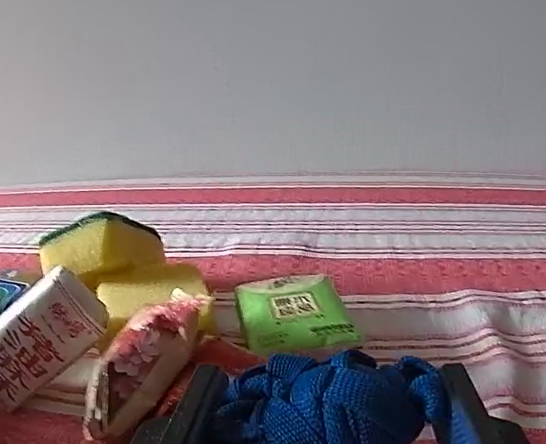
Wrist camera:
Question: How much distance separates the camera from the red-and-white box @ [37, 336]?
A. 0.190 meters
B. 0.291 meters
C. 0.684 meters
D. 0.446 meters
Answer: A.

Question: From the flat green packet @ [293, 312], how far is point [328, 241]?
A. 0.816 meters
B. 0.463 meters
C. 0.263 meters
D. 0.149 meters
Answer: D.

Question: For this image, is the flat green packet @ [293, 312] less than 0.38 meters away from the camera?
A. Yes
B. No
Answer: A.

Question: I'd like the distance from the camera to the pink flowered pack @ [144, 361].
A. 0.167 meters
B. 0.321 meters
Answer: A.

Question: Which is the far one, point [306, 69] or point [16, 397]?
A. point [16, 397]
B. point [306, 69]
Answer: B.

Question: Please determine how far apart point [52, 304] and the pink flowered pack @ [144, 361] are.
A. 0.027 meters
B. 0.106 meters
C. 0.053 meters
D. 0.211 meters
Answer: C.

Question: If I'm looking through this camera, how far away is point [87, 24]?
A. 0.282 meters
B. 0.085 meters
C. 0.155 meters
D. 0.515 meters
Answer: D.

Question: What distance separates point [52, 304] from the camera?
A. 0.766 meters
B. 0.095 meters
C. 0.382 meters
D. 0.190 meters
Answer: D.

